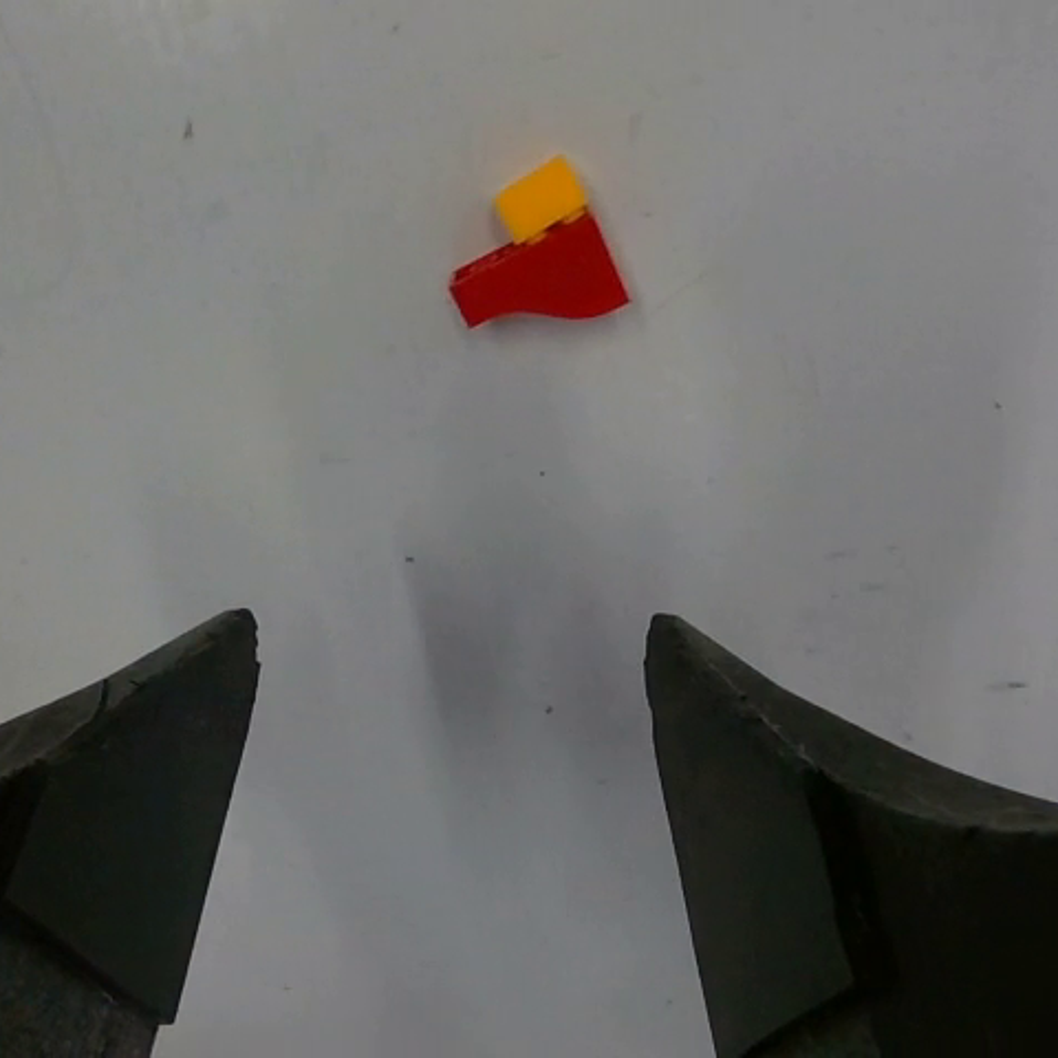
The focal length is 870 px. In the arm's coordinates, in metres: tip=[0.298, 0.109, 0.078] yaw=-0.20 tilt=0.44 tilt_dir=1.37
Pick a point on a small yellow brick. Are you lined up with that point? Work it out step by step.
Small yellow brick: at (545, 197)
Going straight down, the gripper lands at: (458, 487)
Offset right in the image ≈ 0.018 m
Offset up in the image ≈ 0.067 m
Image right, in the arm's axes = (cos(yaw), sin(yaw)) = (cos(-0.20), sin(-0.20)) = (0.980, -0.199)
Image up, in the arm's axes = (-sin(yaw), cos(yaw)) = (0.199, 0.980)
Move = offset right · image right + offset up · image up = 0.018 · (0.980, -0.199) + 0.067 · (0.199, 0.980) = (0.031, 0.062) m
Goal = tip + move = (0.298, 0.109) + (0.031, 0.062) = (0.329, 0.171) m
Distance to move = √(0.031² + 0.062²) = 0.069 m
Lined up (within 0.02 m)? 0.069 ≥ 0.02, so no
